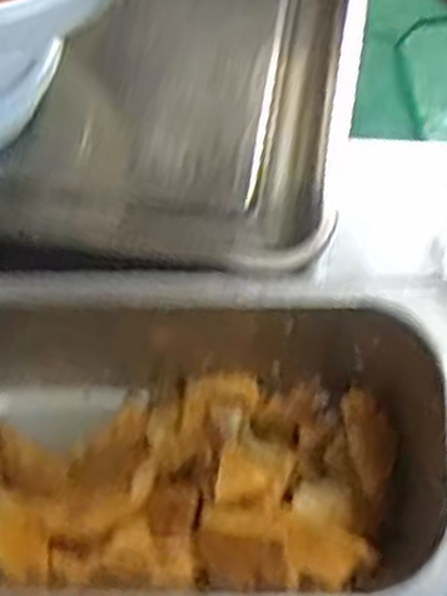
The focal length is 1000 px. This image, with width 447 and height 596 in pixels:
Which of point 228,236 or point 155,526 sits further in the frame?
point 228,236

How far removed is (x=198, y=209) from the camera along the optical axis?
2.248 feet

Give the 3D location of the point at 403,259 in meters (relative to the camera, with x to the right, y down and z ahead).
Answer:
(0.120, -0.025, 0.663)

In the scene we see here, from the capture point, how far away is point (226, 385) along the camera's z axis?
24.25 inches

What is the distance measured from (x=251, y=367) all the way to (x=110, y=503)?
12.0 centimetres

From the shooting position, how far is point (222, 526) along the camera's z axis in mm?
551

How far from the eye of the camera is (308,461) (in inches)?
23.95

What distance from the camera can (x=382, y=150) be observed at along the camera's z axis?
0.68 metres

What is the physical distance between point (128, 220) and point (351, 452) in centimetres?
23.1

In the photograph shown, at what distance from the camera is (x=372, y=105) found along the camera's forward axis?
41.51 inches

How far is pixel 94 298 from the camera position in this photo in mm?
515

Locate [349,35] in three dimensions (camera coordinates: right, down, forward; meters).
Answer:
(0.081, -0.166, 0.645)

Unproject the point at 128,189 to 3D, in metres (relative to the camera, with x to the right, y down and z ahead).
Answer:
(-0.065, -0.074, 0.694)

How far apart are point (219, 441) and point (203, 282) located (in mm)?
124

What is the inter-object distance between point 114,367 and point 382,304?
189 millimetres

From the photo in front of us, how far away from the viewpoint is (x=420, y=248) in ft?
2.19

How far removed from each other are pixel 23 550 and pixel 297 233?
0.26 meters

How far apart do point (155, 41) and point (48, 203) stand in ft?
0.55

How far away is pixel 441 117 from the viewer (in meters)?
1.06
